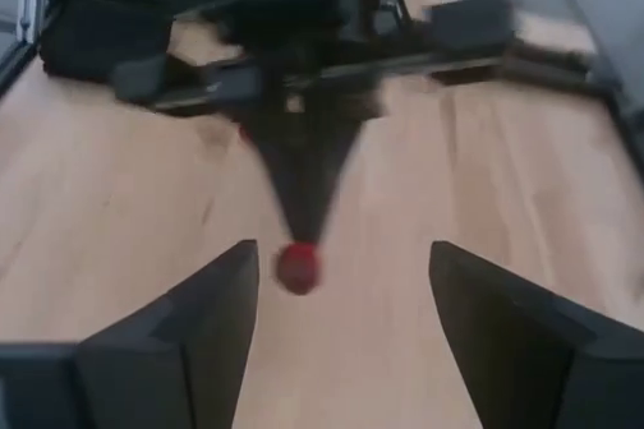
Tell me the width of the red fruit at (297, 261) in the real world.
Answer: 1.7 cm
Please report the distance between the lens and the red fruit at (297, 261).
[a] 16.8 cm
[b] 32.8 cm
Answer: [a] 16.8 cm
